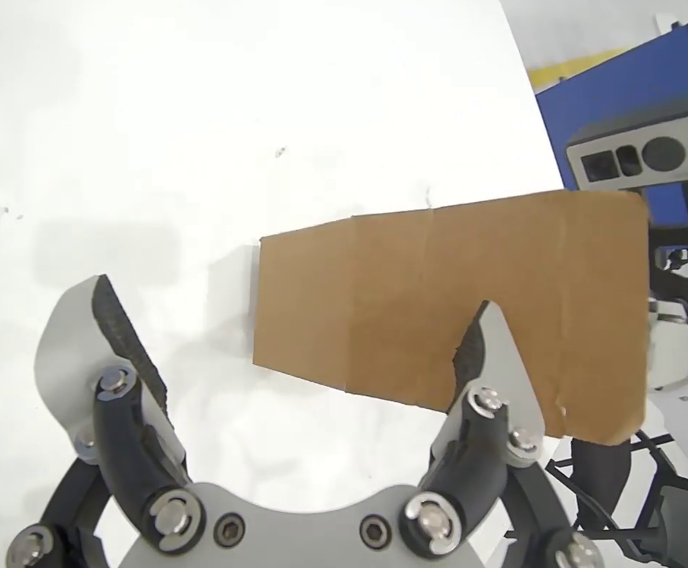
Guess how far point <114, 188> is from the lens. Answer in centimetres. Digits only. 18
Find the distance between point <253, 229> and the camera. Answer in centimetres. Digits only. 23
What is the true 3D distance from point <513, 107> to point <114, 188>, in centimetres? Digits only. 48
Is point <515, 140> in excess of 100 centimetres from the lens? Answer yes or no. no
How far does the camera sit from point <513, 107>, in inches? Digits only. 18
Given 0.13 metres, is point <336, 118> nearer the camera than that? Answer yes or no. no
